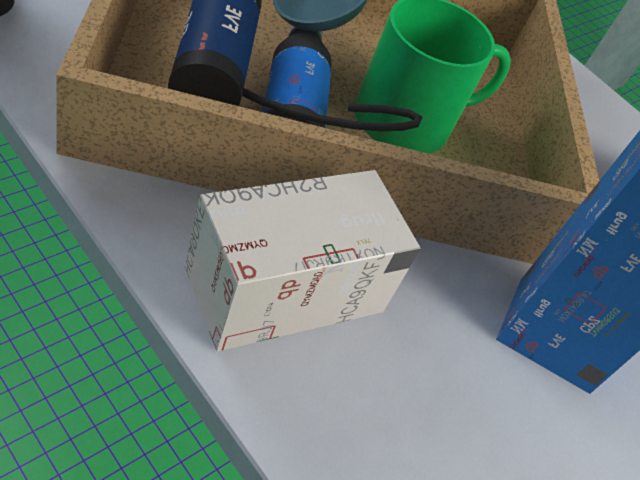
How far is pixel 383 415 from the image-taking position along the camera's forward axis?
0.492 metres

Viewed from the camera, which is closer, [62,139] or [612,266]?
[612,266]

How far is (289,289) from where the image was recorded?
460mm

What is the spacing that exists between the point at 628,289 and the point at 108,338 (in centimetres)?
88.8

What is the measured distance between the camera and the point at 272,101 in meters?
0.570

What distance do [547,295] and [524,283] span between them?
66 mm

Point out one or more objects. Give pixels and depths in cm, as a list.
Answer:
- box (296, 256): 45.4 cm

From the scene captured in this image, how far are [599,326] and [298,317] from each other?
0.653 feet

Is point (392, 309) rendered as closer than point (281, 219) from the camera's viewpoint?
No

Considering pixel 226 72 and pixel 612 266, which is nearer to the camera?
pixel 612 266

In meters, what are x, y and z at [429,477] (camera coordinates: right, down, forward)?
(0.068, 0.148, 0.473)

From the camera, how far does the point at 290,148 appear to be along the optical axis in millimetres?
535

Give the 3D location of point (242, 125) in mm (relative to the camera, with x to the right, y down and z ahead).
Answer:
(-53, -79, 522)

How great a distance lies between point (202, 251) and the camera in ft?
1.575

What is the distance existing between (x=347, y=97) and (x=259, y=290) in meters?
0.288

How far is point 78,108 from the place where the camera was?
1.707 feet

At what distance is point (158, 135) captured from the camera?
1.753ft

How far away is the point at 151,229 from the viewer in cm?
53.6
